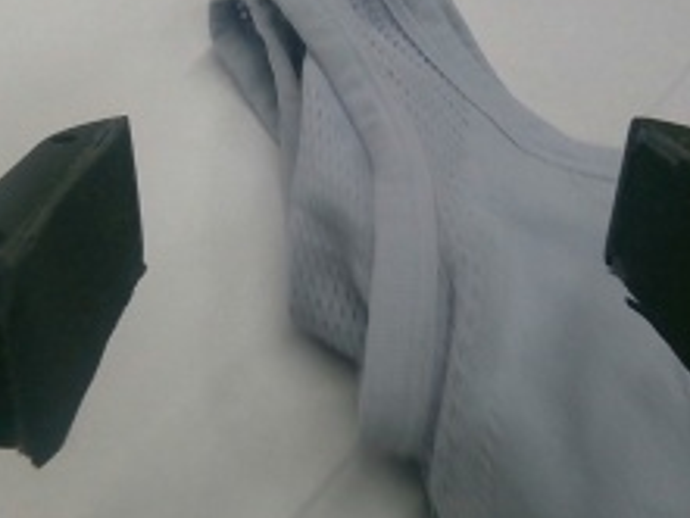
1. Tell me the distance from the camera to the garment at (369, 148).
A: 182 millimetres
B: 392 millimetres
A: 182 millimetres
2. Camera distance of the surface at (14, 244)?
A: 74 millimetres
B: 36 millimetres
A: 74 millimetres
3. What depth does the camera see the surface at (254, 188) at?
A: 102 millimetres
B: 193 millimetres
B: 193 millimetres
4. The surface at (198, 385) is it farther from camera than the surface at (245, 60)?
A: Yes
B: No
B: No
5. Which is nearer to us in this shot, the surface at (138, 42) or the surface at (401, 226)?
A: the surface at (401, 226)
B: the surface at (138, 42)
A: the surface at (401, 226)
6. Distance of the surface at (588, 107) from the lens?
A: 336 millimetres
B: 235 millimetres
B: 235 millimetres
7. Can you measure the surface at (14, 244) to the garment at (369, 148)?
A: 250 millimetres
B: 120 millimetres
B: 120 millimetres
